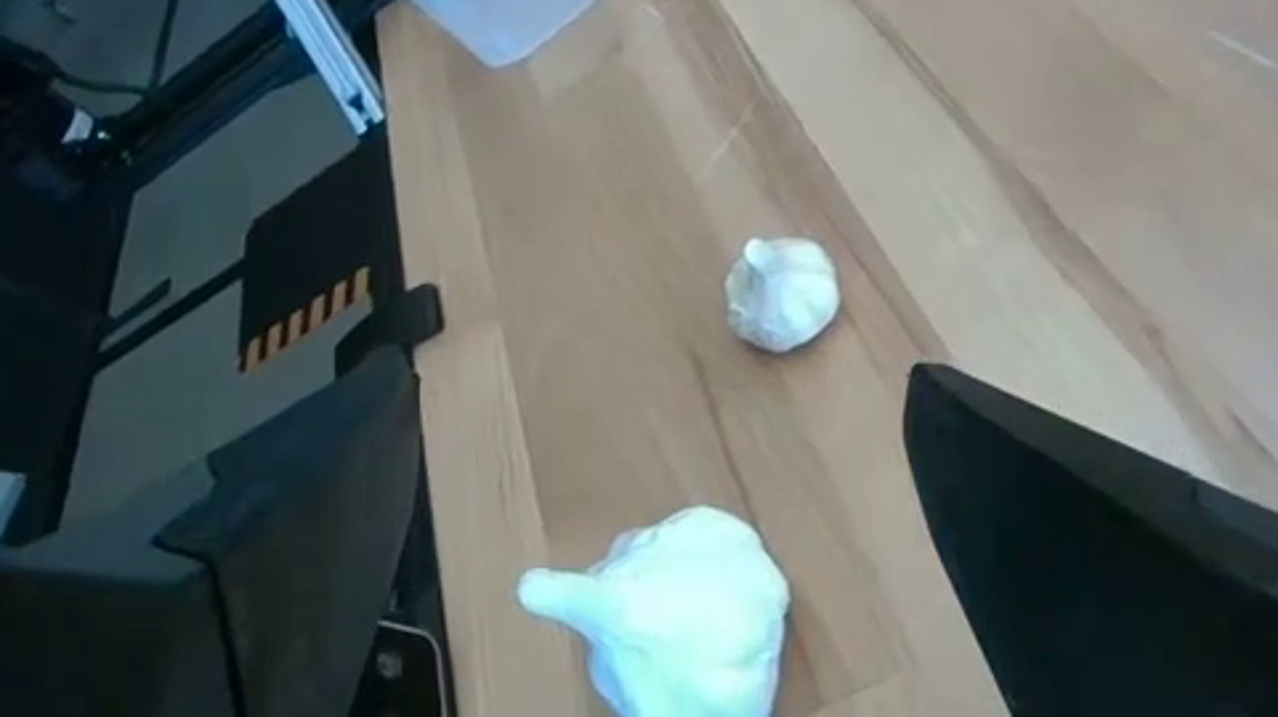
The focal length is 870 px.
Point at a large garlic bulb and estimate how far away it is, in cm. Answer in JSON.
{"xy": [676, 609], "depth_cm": 20.3}
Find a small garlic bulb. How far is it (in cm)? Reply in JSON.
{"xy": [782, 282], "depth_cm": 26.1}
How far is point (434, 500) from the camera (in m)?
0.32
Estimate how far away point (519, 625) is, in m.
0.27
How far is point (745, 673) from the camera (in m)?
0.20
